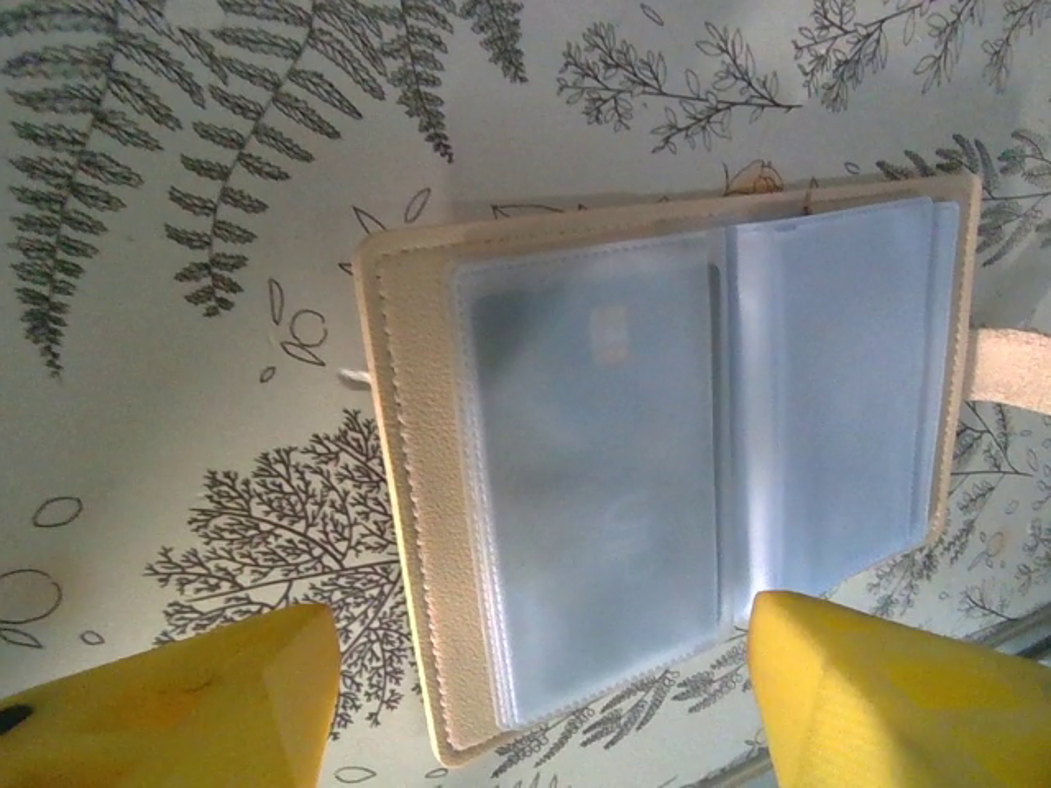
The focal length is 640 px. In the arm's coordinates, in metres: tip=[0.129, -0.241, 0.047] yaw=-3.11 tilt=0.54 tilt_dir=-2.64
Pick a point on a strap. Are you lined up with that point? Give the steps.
Strap: at (1009, 370)
Going straight down, the gripper lands at: (472, 555)
Gap right in the picture ≈ 0.159 m
Gap up in the picture ≈ 0.020 m
Picture right, in the arm's axes = (cos(yaw), sin(yaw)) = (cos(-3.11), sin(-3.11)) = (-1.000, -0.032)
Picture up, in the arm's axes = (-sin(yaw), cos(yaw)) = (0.032, -1.000)
Move = gap right × picture right + gap up × picture up = 0.159 × (-1.000, -0.032) + 0.020 × (0.032, -1.000) = (-0.158, -0.025) m
Target = tip + move = (0.129, -0.241) + (-0.158, -0.025) = (-0.029, -0.266) m
Distance to move = √((-0.158)² + (-0.025)²) = 0.160 m
Lined up (within 0.02 m)? 0.160 ≥ 0.02, so no
